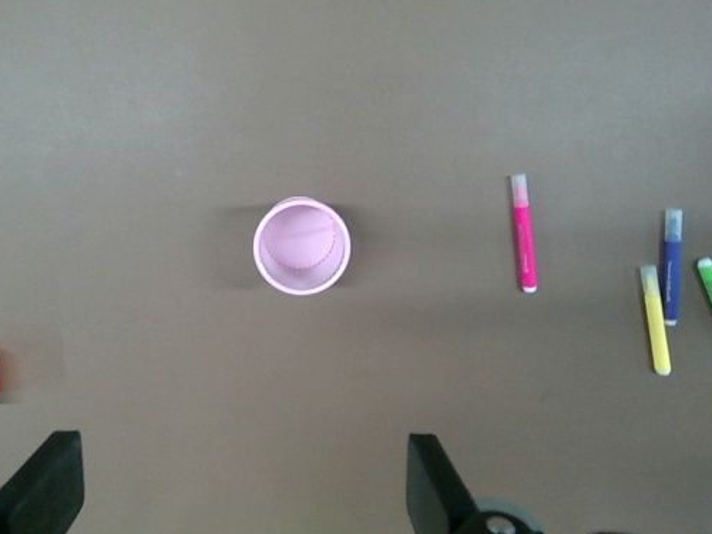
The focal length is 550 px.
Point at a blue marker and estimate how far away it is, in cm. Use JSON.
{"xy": [672, 214], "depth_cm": 60.3}
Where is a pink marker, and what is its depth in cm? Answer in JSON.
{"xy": [519, 181], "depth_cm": 60.0}
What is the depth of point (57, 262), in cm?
61.7
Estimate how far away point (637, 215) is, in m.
0.609
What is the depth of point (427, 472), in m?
0.128
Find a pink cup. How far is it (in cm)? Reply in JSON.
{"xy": [302, 245], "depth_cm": 61.0}
